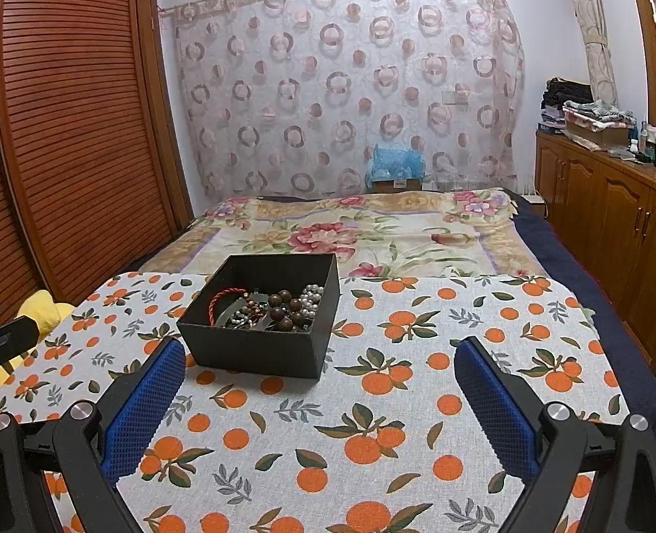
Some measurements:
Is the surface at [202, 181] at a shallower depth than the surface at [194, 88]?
nope
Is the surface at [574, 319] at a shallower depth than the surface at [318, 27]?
yep
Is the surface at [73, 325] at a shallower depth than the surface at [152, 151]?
yep
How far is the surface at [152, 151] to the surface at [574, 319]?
4.9ft
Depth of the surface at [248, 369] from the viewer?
1.0ft
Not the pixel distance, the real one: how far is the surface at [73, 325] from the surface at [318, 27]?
6.8ft
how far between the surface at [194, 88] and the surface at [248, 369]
7.6ft
